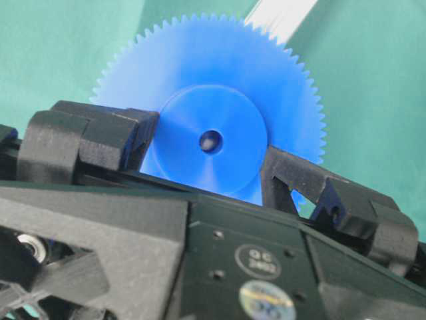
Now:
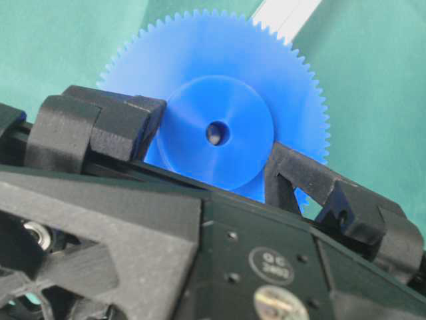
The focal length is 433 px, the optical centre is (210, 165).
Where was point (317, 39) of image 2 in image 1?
[313, 41]
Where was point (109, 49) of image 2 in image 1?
[105, 60]
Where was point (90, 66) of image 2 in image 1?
[88, 78]
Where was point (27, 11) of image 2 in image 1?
[21, 25]
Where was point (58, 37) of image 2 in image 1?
[54, 50]
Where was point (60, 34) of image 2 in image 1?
[55, 47]
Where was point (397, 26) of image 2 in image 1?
[392, 25]
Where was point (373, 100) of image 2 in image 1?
[369, 100]
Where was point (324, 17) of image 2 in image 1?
[319, 19]
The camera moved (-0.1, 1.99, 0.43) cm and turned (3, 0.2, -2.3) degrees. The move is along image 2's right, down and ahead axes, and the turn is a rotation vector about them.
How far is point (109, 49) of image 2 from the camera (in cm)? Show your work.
Match in image 1: (105, 60)
Lens distortion: small
With the camera's turn undone = (105, 60) rotated by (-3, -0.2, 2.3) degrees = (108, 80)
Disparity in y = 80 - 49 = 31 px
Pixels from centre = 80 - 165 = -85 px
Depth = (focal length · move down - pixels from centre · move ahead) / disparity = (433 · 1.99 - (-85) · 0.43) / 31 = (861.67 - (-36.55)) / 31 = 898.22 / 31 = 29.0 cm
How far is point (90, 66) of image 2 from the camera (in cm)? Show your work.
Match in image 1: (88, 78)
Lens distortion: small
With the camera's turn undone = (88, 78) rotated by (-3, -0.2, 2.3) degrees = (91, 96)
Disparity in y = 96 - 66 = 30 px
Pixels from centre = 96 - 165 = -69 px
Depth = (focal length · move down - pixels from centre · move ahead) / disparity = (433 · 1.99 - (-69) · 0.43) / 30 = (861.67 - (-29.67)) / 30 = 891.34 / 30 = 29.7 cm
